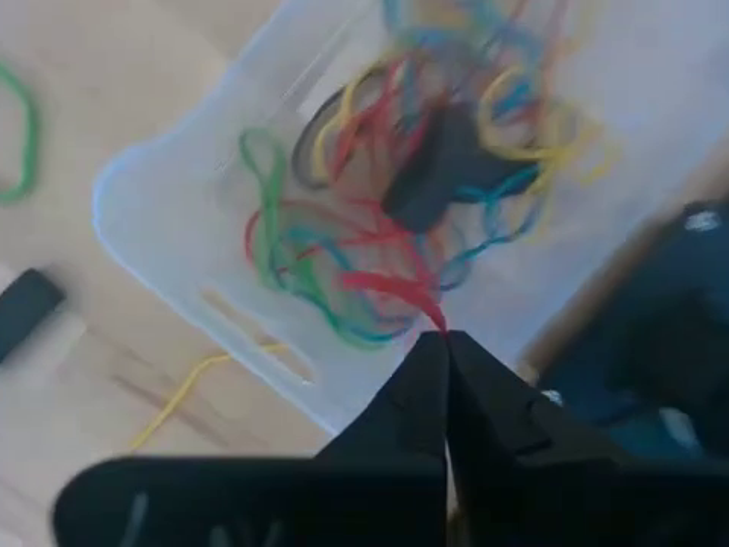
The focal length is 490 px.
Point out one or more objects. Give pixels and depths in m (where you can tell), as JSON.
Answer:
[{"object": "small black block", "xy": [2, 322], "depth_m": 0.235}, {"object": "red rubber band", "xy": [389, 289]}, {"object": "clear bin", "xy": [151, 189]}]

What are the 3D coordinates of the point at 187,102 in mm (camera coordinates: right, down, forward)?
(-81, -78, 230)

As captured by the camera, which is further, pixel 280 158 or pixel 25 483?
pixel 25 483

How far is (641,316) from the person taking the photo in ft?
0.736

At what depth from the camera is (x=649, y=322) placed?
8.45 inches

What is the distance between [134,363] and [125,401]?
0.069ft

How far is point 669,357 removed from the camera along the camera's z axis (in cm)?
19.2

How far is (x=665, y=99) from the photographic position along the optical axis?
0.749 ft

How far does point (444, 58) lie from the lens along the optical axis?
0.222 meters

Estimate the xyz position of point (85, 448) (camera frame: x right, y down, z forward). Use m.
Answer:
(-0.142, 0.090, 0.260)

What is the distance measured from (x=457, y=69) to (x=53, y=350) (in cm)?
23.7

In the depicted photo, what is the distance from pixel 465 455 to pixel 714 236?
206 mm

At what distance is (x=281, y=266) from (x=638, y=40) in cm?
20.0

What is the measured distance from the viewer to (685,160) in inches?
9.18

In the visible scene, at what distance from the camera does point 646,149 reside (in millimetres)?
232

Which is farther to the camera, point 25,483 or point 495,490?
point 25,483

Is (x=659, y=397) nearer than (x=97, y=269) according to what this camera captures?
Yes

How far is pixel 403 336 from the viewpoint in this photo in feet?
0.806
